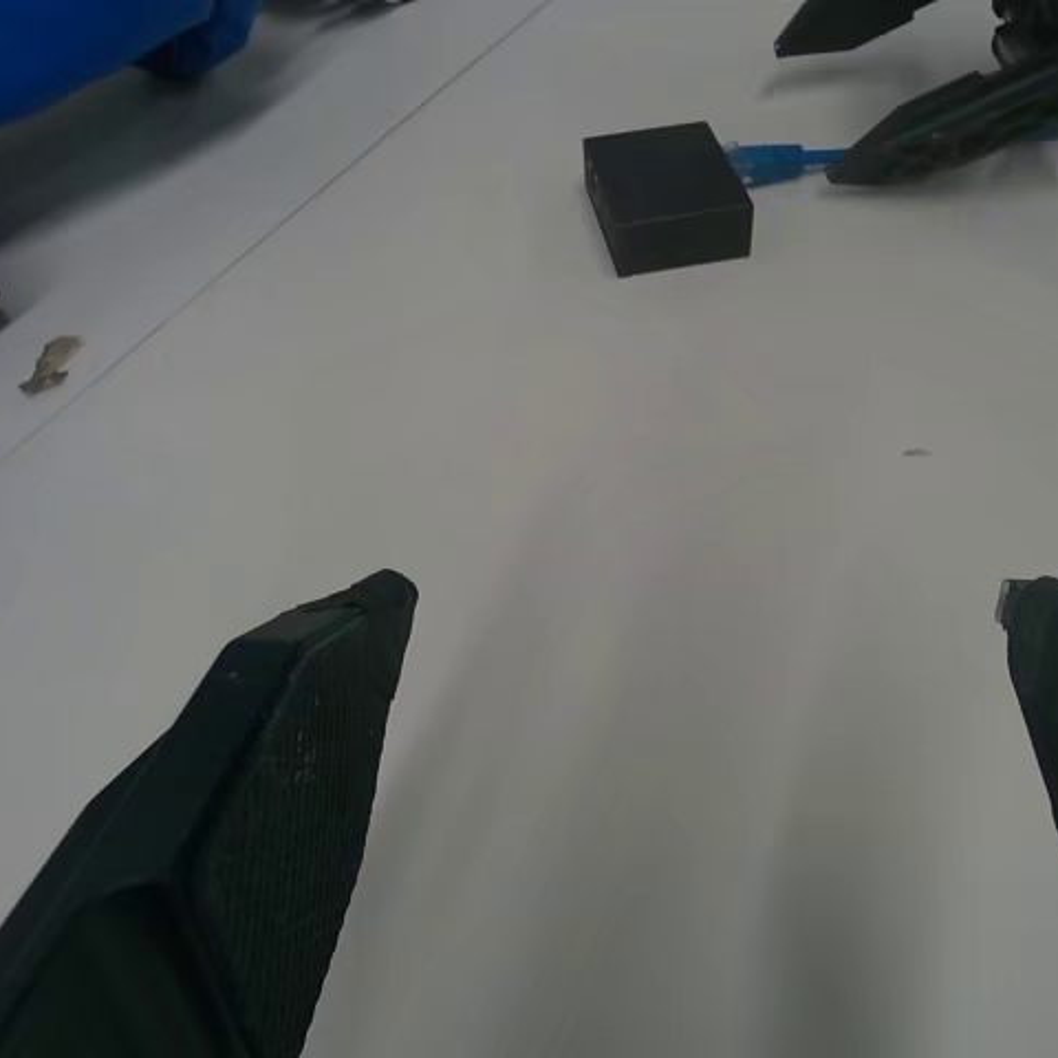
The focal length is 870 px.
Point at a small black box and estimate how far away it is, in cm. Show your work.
Position in the image: (668, 199)
Edges: (597, 209), (740, 185)
Size in the image = sqrt((740 - 597)**2 + (209 - 185)**2) = 145 px
Actual size ~ 4.4 cm
Depth = focal length * actual size / size in the image = 870 * 4.4 / 145 = 26.4 cm
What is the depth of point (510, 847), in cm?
15.6
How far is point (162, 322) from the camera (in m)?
0.266
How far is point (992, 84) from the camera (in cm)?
26.3
